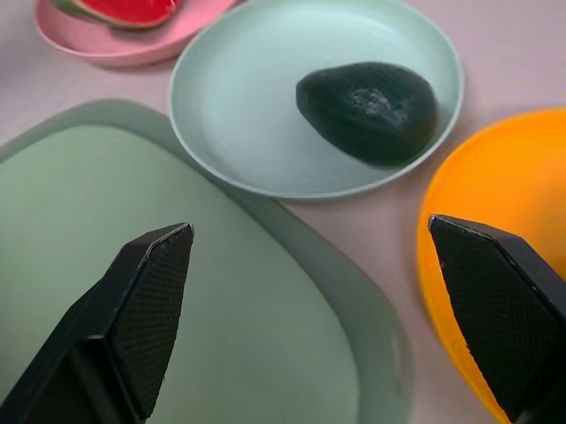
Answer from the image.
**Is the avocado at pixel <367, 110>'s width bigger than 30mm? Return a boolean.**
True

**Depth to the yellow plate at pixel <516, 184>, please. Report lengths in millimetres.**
202

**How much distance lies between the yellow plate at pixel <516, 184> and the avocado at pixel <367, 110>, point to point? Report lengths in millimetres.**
99

